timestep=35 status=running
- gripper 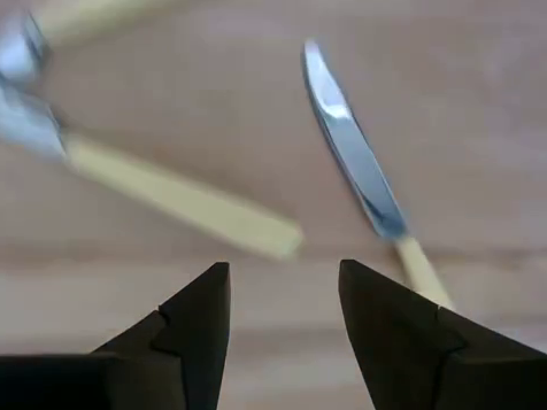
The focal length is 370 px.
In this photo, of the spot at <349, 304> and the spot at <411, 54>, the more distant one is the spot at <411, 54>.
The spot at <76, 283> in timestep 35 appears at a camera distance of 16 centimeters.
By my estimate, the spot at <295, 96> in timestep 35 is 16 centimeters from the camera.
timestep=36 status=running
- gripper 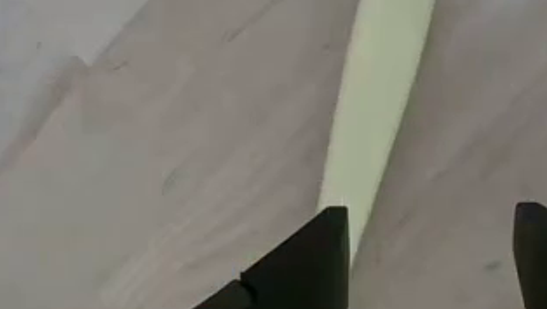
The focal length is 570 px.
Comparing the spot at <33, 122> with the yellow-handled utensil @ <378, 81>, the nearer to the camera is the yellow-handled utensil @ <378, 81>.
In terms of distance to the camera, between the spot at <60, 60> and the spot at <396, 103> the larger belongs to the spot at <60, 60>.
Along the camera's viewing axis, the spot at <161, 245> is 18 centimeters out.
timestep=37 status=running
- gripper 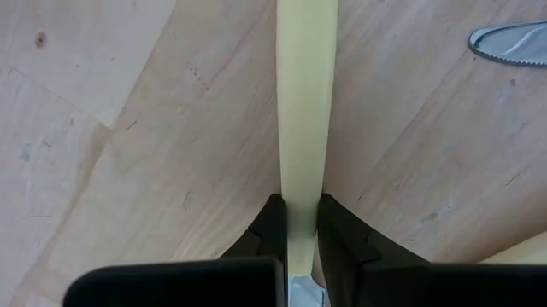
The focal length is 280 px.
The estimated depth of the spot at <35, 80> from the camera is 10 centimeters.
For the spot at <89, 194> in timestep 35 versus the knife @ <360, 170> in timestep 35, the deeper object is the knife @ <360, 170> in timestep 35.
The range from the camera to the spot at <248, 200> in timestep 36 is 17 centimeters.
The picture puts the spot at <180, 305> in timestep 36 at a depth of 18 centimeters.
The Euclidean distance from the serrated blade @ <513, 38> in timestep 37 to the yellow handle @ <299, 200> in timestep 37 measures 8 centimeters.
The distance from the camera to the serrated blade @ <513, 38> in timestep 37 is 8 centimeters.
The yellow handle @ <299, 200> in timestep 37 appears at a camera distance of 10 centimeters.
